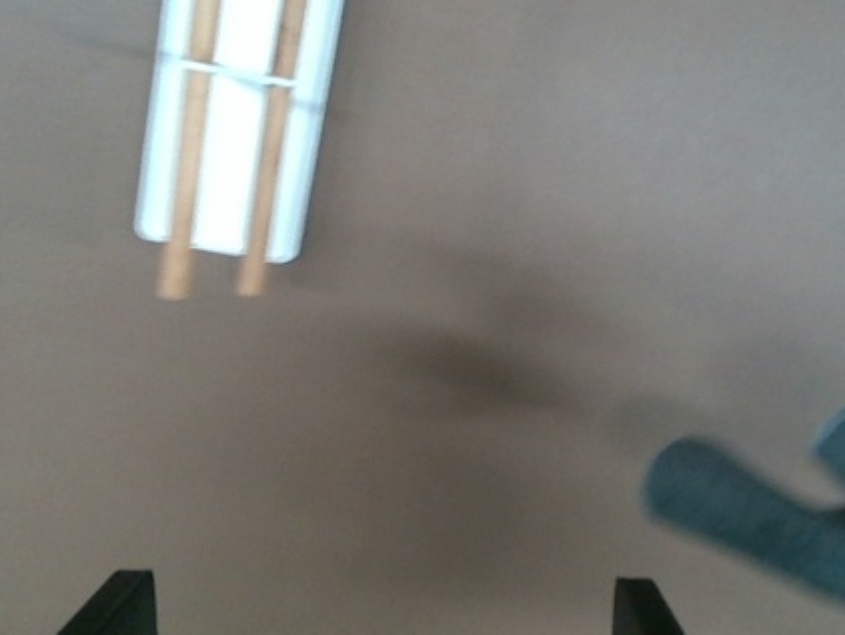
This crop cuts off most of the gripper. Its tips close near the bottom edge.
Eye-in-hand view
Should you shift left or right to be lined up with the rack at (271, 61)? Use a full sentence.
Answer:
To reach the rack at (271, 61), the hand has to go left.
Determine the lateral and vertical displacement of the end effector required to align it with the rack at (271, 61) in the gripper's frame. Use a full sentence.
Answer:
The sideways and vertical offset from the gripper's axis to the rack at (271, 61) is 8.0 cm left and 18.5 cm up.
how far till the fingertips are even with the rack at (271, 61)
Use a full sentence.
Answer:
Ignoring sideways offset, the rack at (271, 61) is ahead of the fingertips along the gripper's axis by 27.9 cm.
